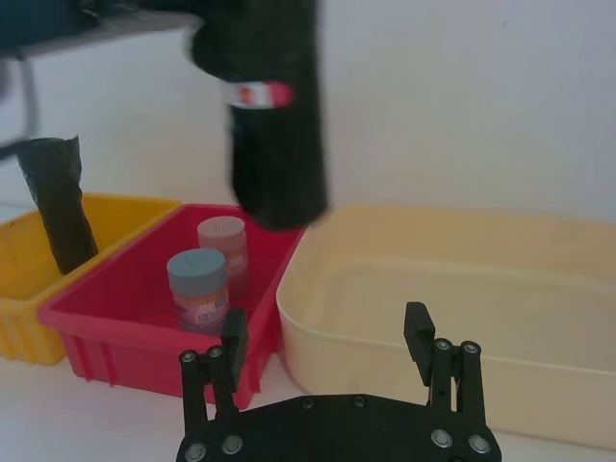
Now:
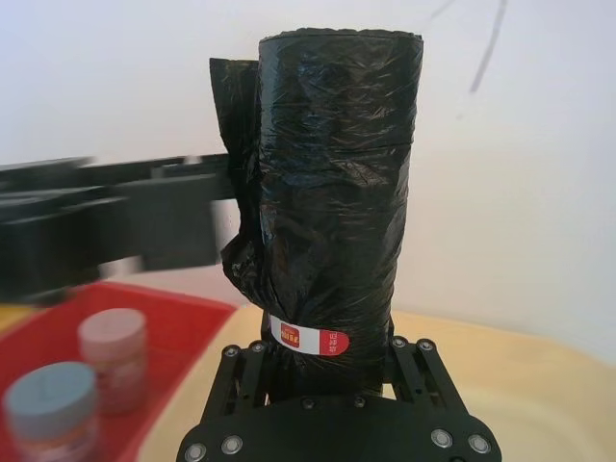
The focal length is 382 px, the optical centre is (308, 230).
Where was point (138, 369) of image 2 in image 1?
[245, 260]
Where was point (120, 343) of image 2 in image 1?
[231, 239]
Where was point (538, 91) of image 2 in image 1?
out of view
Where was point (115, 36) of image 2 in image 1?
out of view
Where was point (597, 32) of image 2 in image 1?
out of view
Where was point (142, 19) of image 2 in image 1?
out of view
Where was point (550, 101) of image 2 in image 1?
out of view
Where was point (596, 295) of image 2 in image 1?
out of view
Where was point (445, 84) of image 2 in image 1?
out of view
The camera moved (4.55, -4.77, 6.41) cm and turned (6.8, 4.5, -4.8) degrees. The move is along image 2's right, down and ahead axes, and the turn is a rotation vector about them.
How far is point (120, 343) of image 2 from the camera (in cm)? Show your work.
In image 1: (231, 239)
Lens distortion: small
With the camera's turn undone = (231, 239) rotated by (-6.8, -4.5, 4.8) degrees = (196, 277)
Shift in x = 196 - 120 = 76 px
Pixels from centre = 196 - 308 = -112 px
Depth = (focal length × move right - pixels from centre × move ahead) / shift = (382 × 4.55 - (-112) × 6.41) / 76 = (1738.1 - (-717.92)) / 76 = 2456.02 / 76 = 32.3 cm
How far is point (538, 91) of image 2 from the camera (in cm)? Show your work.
In image 1: out of view, so can't triangulate
Estimated depth ≈ 36.9 cm
